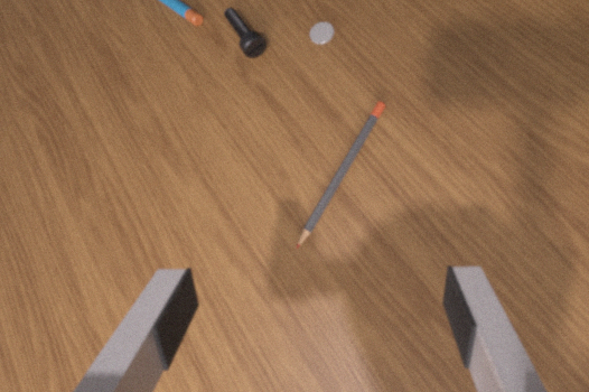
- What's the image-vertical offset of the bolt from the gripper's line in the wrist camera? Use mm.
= 81 up
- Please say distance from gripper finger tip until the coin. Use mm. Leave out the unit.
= 239
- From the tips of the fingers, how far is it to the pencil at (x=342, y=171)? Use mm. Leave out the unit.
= 132
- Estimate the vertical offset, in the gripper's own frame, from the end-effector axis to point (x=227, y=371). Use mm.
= 130 down
